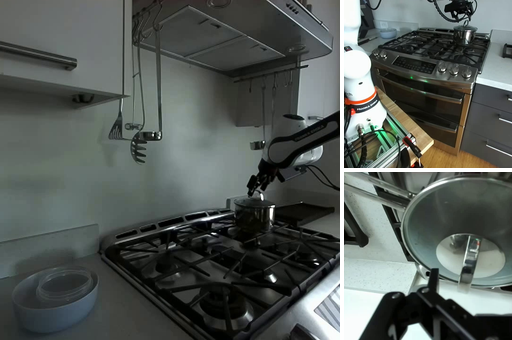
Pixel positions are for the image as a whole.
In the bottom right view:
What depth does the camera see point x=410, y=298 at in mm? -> Around 117 millimeters
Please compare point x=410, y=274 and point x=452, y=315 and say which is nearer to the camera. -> Point x=452, y=315
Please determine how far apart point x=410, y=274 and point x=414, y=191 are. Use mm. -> Around 245 millimeters
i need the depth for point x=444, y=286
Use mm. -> Around 480 millimeters
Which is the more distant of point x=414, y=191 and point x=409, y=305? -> Point x=414, y=191
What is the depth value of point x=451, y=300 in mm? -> Around 97 millimeters
